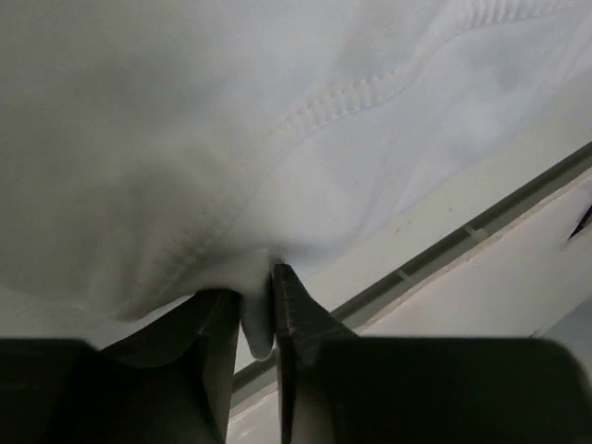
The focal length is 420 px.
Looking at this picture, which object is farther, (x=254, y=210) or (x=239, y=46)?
(x=254, y=210)

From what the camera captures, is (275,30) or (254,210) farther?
(254,210)

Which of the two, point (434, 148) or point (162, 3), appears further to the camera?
point (434, 148)

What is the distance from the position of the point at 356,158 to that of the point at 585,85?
0.150m

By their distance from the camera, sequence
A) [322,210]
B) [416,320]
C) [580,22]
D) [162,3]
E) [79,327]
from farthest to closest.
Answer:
[416,320], [580,22], [322,210], [79,327], [162,3]

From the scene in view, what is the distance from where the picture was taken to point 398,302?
258 millimetres

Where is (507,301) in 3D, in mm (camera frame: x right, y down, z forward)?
(215, 81, 434)

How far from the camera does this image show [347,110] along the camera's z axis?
5.25 inches

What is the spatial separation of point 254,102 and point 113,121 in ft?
0.121

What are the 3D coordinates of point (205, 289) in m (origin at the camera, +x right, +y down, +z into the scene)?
(-0.024, 0.018, 0.111)

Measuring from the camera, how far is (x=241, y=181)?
0.126 m

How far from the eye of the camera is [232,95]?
0.106 meters

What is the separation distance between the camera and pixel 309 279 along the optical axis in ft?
0.609

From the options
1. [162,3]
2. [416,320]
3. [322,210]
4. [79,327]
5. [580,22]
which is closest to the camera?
[162,3]

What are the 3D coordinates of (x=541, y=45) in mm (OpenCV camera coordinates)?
(99, -72, 174)

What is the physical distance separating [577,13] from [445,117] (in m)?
0.067

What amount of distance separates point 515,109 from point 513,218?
0.115 m

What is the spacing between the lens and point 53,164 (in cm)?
9.3

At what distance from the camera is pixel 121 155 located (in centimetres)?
10.0

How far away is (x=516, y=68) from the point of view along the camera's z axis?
0.175 meters

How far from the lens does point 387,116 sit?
0.481ft

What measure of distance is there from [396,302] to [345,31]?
18.3cm

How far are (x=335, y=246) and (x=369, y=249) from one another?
0.031 m
